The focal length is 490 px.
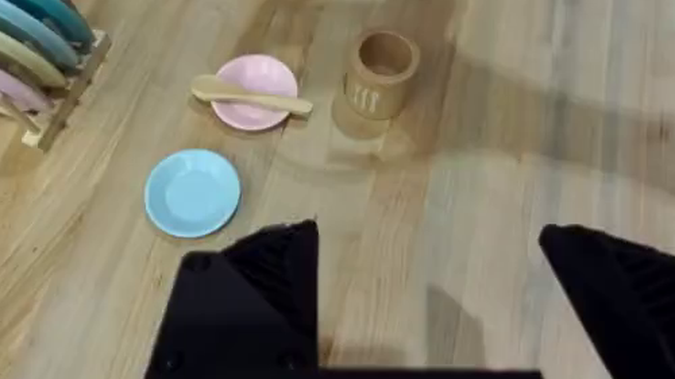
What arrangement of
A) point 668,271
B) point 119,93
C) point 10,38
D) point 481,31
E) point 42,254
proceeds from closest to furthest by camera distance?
point 668,271
point 10,38
point 42,254
point 119,93
point 481,31

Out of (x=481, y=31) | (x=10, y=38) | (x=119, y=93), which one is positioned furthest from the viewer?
(x=481, y=31)

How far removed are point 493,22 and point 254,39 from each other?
239 mm

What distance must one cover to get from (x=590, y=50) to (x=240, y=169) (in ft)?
1.182

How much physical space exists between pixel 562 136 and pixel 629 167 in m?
0.063

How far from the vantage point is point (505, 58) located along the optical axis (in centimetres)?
48.7

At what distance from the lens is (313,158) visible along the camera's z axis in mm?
434

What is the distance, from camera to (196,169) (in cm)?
41.9

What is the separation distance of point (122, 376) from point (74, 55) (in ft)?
0.862

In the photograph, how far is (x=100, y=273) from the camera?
0.385 m

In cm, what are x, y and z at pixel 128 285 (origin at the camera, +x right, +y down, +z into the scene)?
(-16.6, 7.6, 38.3)

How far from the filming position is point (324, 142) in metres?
0.441

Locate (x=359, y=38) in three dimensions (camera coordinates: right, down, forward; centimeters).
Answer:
(1.8, -12.7, 41.7)

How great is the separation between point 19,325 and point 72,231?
8.1cm

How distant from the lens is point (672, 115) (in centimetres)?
47.2

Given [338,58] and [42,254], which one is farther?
[338,58]

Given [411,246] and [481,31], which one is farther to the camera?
[481,31]

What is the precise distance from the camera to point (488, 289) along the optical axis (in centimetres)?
39.8

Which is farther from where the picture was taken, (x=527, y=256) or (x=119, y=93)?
(x=119, y=93)

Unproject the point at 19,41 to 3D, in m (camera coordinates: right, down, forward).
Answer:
(-0.239, -0.112, 0.364)

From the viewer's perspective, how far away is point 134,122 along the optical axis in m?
0.439

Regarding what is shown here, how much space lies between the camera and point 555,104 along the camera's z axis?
470 mm

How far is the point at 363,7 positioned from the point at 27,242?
0.377 metres
